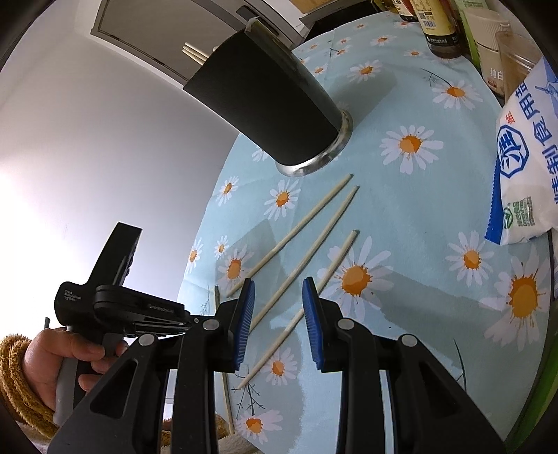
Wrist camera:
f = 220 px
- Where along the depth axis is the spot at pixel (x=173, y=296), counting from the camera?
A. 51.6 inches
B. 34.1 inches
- A
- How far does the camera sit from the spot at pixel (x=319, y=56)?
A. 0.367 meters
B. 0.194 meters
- A
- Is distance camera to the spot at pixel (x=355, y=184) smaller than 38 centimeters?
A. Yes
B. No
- A
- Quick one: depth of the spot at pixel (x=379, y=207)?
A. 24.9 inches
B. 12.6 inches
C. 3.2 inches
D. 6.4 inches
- D
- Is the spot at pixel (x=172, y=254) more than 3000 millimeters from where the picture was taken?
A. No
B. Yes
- A
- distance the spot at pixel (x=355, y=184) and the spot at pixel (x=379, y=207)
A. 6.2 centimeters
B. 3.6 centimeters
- B
